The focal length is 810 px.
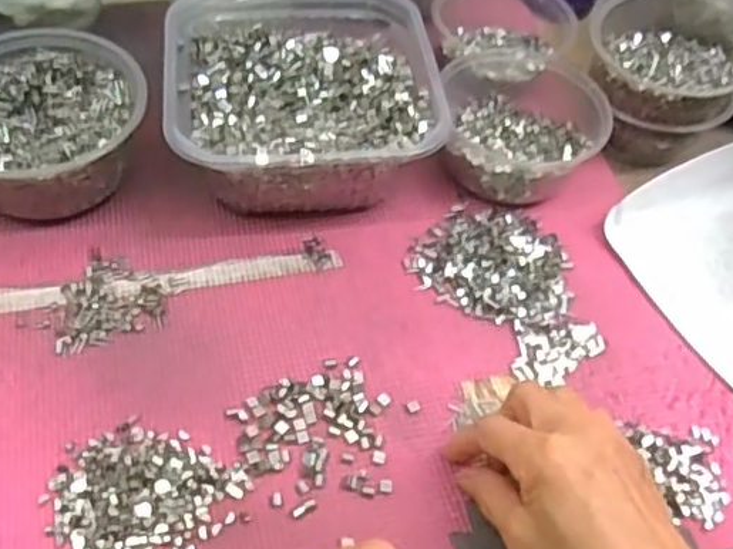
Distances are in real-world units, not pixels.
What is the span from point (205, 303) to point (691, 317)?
0.981 feet

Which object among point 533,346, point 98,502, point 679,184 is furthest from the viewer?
point 679,184

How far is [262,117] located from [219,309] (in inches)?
5.07

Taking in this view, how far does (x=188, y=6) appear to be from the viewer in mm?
543

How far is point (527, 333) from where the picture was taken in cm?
49.0

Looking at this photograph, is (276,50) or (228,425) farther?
(276,50)

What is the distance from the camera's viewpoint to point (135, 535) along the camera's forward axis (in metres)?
0.39

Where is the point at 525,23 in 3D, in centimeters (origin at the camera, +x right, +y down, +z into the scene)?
(13.5, -21.4, 69.2)

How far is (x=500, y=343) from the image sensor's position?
484mm

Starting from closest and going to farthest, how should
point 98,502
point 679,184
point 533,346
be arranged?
point 98,502, point 533,346, point 679,184

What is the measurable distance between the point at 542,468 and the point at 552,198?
0.24 meters

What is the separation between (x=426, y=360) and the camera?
47.3cm

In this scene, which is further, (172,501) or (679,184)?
(679,184)

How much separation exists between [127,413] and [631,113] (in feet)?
1.27

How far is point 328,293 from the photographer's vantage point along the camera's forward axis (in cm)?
49.7

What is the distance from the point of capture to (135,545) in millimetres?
388

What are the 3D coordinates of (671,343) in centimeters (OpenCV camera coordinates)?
(18.3, 4.2, 49.8)

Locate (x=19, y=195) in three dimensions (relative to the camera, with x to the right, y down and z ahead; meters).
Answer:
(-0.212, -0.048, 0.482)

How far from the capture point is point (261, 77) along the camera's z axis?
55.2 cm

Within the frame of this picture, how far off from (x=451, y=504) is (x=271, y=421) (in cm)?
10.5

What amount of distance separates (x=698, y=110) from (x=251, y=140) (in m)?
0.30

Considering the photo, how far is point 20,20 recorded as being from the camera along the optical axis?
0.58 meters
